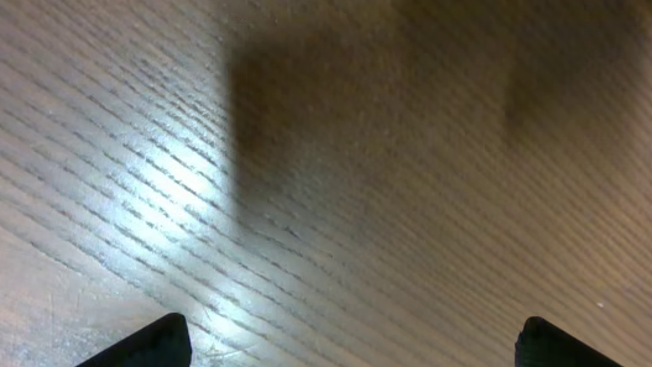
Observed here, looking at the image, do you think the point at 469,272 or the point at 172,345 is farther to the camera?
the point at 469,272

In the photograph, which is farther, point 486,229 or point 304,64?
point 486,229

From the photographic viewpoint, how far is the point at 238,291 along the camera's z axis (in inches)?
5.86

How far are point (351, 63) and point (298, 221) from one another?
0.184 feet

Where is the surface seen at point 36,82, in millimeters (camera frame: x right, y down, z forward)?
(-84, -30, 122)

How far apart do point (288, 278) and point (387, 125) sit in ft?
0.217

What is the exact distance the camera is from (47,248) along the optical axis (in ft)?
0.456

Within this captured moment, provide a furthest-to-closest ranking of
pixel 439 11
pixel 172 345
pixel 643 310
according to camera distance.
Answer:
pixel 643 310 > pixel 439 11 > pixel 172 345

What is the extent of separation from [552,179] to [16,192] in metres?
0.182

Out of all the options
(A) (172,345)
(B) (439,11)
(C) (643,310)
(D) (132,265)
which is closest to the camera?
(A) (172,345)

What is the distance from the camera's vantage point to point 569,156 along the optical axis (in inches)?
5.52

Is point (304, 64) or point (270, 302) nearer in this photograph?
point (304, 64)

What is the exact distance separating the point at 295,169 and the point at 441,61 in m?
0.059

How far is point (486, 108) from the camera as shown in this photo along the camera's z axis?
0.133 m

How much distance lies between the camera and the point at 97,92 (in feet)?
0.407

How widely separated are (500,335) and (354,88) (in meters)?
0.120

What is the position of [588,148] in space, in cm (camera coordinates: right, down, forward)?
(9.5, -1.3, 14.0)

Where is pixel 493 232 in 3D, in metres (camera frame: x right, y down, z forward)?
(0.063, 0.019, 0.148)

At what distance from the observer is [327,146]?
0.134 m

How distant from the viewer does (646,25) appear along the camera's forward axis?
5.01 inches

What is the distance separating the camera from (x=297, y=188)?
13.8 cm

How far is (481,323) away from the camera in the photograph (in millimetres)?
161
